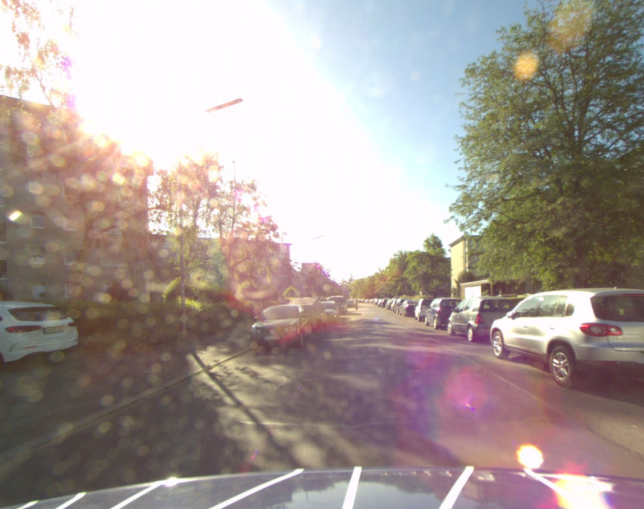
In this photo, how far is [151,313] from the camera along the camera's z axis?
36.4ft

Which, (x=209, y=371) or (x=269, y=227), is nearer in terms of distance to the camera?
(x=209, y=371)

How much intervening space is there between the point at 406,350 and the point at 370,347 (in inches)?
55.7

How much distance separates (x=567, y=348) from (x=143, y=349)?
11.1 metres

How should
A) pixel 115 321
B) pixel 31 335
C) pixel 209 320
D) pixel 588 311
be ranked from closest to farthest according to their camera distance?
pixel 588 311 → pixel 31 335 → pixel 115 321 → pixel 209 320

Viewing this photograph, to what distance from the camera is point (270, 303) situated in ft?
80.3

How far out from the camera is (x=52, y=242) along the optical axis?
92.4 feet

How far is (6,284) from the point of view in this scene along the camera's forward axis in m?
26.9

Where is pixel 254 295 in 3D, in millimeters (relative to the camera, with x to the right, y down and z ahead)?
(-4623, 3054, 24253)

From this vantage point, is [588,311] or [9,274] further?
[9,274]

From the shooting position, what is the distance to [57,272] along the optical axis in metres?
28.0

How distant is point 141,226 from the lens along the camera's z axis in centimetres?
1344

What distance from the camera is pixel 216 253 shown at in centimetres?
3160

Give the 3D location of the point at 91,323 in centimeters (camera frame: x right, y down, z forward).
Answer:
(-667, 210, 1039)

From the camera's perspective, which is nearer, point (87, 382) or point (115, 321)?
point (87, 382)

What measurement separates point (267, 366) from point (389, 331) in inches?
323

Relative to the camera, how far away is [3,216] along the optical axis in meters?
27.5

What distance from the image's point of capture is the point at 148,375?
786cm

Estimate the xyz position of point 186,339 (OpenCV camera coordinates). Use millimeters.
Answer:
(-5073, 3289, 13020)

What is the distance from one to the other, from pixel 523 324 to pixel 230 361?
25.1 feet

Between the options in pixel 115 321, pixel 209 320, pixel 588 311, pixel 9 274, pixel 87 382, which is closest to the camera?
pixel 588 311

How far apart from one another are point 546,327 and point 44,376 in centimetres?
1044

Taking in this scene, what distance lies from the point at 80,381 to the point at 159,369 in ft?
5.14
